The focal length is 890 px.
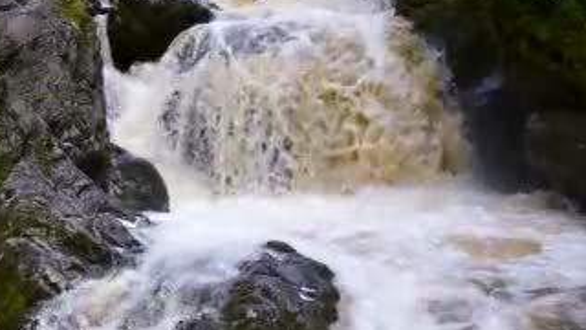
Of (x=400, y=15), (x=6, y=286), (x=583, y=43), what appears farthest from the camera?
(x=400, y=15)

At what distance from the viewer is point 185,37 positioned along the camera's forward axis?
1283 centimetres

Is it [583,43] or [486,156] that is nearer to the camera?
[583,43]

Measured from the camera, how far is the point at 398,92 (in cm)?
1147

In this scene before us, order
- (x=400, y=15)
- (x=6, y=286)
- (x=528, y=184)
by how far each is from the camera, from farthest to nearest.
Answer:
(x=400, y=15)
(x=528, y=184)
(x=6, y=286)

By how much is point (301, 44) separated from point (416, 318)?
6168mm

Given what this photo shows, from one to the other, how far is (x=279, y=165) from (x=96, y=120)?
270 cm

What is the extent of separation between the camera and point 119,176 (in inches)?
379

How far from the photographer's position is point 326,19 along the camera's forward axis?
499 inches

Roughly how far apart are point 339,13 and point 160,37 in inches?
107

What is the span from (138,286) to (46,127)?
8.58 feet

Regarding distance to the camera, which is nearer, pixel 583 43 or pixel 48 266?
pixel 48 266

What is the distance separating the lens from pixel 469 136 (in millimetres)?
11190

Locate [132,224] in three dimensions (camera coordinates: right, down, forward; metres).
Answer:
(-1.43, 0.53, 7.85)

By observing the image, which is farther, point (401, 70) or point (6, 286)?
point (401, 70)

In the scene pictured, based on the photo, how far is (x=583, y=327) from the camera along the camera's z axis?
634 centimetres

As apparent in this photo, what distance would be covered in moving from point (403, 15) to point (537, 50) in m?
3.36

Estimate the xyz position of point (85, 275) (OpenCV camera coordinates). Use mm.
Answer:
(-1557, 832, 6565)

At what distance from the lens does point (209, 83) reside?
39.1 ft

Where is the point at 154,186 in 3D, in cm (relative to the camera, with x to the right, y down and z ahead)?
(-156, 24, 989)

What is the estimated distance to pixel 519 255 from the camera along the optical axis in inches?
312

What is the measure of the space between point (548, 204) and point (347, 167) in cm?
242

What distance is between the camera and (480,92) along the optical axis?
11.0 metres
